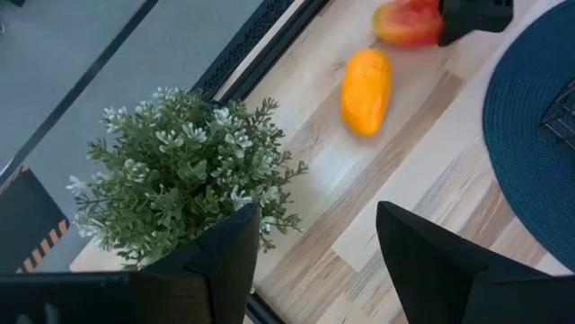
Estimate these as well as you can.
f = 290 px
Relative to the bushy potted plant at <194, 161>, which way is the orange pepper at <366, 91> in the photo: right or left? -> Right.
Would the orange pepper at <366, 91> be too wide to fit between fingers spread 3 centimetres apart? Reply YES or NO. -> YES.
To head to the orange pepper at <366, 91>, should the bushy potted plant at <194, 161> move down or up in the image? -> Up.
